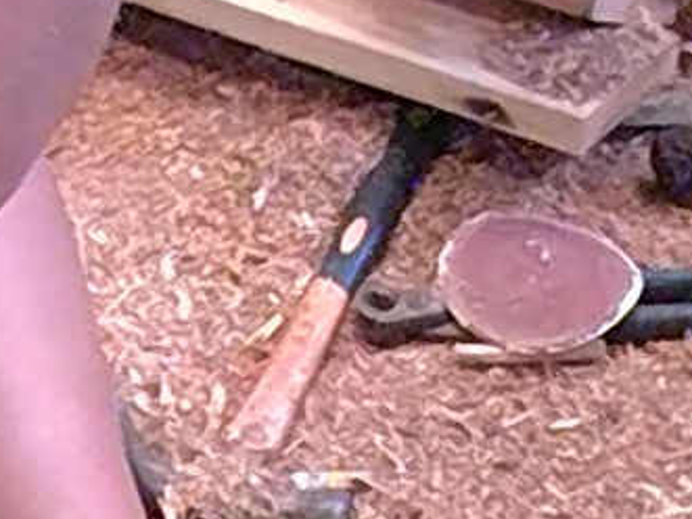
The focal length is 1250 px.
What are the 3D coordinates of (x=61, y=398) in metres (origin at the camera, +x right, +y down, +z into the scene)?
(-0.074, 0.037, 0.340)

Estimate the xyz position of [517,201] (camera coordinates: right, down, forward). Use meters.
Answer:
(0.088, -0.030, 0.645)

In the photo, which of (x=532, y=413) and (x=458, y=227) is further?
(x=458, y=227)

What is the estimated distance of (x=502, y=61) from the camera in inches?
24.77

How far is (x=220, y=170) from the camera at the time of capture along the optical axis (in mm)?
686

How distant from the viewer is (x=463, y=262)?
60.0 centimetres

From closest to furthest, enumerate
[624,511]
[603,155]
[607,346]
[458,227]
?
1. [624,511]
2. [607,346]
3. [458,227]
4. [603,155]

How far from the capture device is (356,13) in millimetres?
683

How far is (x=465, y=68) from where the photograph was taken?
634 mm

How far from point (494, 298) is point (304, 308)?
0.288 ft

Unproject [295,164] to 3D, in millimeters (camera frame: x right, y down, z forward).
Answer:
(-25, -49, 659)

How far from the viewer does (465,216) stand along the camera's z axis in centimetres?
63.3

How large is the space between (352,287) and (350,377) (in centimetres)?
4.8

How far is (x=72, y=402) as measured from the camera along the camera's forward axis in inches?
13.43

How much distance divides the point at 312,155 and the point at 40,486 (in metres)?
0.357

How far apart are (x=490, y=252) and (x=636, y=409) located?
10.8 cm

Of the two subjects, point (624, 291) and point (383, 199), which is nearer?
point (624, 291)

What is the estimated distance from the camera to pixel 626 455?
0.529 m

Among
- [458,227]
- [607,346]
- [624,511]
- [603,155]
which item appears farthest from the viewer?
[603,155]

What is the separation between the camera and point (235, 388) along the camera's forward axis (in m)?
0.573

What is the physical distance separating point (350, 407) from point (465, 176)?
0.546 ft

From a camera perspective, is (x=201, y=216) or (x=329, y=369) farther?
(x=201, y=216)

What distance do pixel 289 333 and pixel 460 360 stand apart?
0.079m
